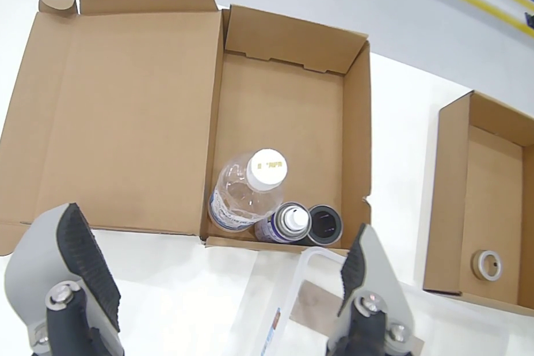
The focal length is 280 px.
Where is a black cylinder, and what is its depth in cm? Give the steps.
Location: (325, 225)
Edge pixels: (320, 246), (328, 206)
Apparent span = sqrt((328 - 320)^2 + (246 - 206)^2) = 41 px
True span: about 5.0 cm
Depth = focal length * true span / apparent span = 280 * 5.0 / 41 = 34.1 cm
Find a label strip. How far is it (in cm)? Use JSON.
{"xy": [273, 329], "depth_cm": 37.0}
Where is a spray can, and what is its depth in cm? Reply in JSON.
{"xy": [286, 223], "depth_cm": 29.4}
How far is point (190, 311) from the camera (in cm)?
36.8
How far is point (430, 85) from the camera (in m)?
0.482
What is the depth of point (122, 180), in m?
0.330
